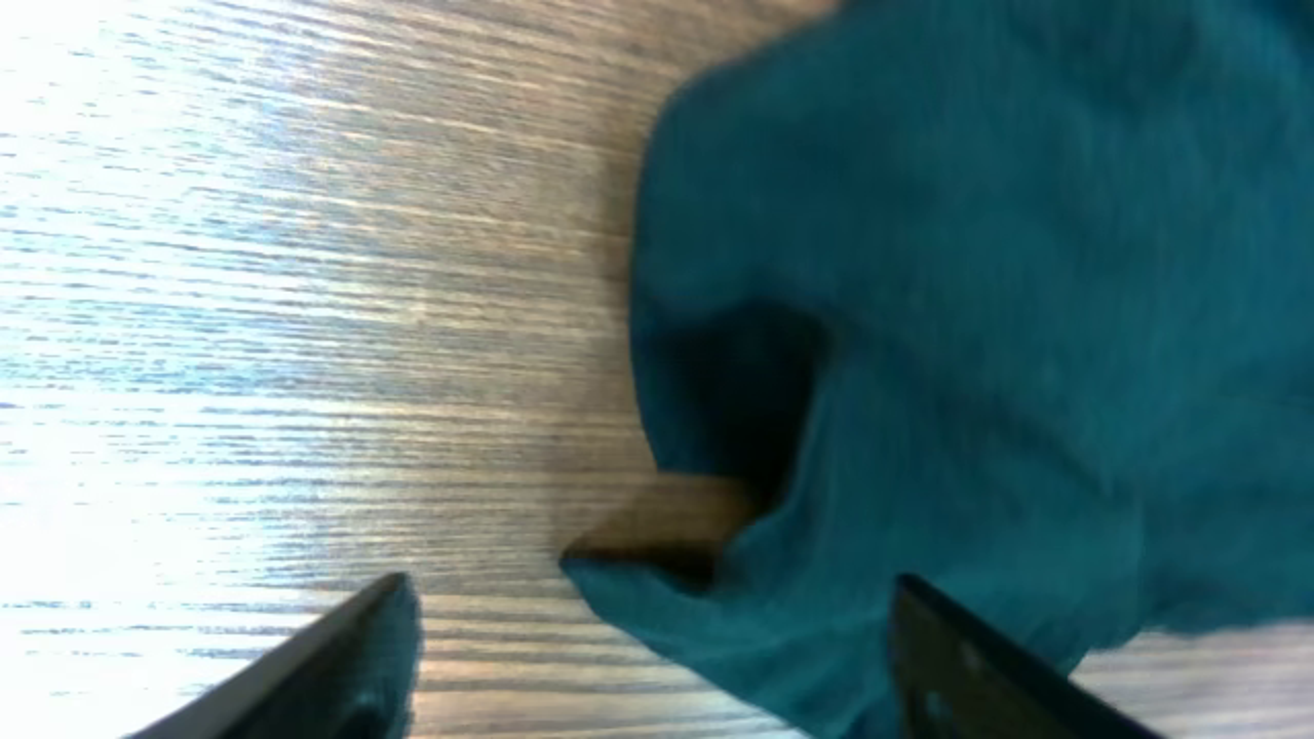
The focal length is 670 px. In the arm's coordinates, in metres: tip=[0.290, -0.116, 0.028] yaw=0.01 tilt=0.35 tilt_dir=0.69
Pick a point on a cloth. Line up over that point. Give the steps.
Cloth: at (974, 298)
Where the gripper would land: (595, 490)
Offset right in the image ≈ 0.083 m
Offset up in the image ≈ 0.037 m
Image right, in the arm's axes = (cos(yaw), sin(yaw)) = (cos(0.01), sin(0.01)) = (1.000, 0.010)
Image up, in the arm's axes = (-sin(yaw), cos(yaw)) = (-0.010, 1.000)
Move = offset right × image right + offset up × image up = 0.083 × (1.000, 0.010) + 0.037 × (-0.010, 1.000) = (0.083, 0.038) m
Goal = tip + move = (0.290, -0.116) + (0.083, 0.038) = (0.373, -0.078) m
Distance to move = √(0.083² + 0.038²) = 0.091 m
Lined up already (within 0.02 m)? 0.091 ≥ 0.02, so no
